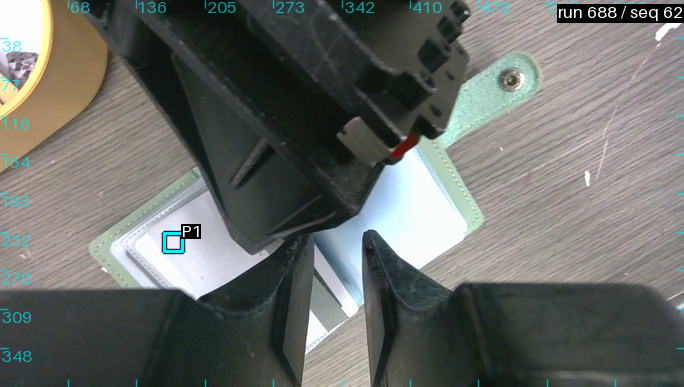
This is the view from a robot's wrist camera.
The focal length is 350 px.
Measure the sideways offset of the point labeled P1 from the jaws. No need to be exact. Left 7 cm
